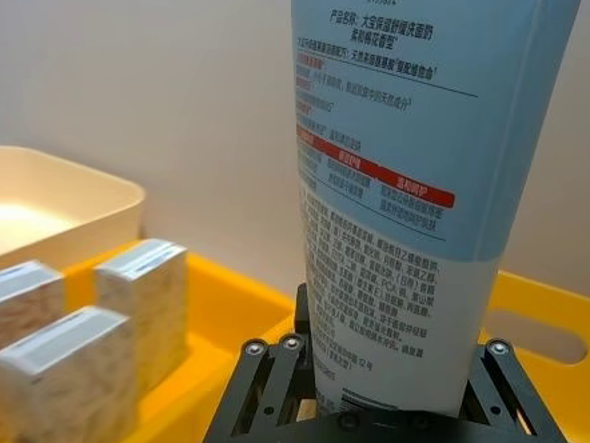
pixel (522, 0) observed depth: 0.080 metres
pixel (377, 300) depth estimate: 0.115 metres
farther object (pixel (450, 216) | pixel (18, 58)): pixel (18, 58)
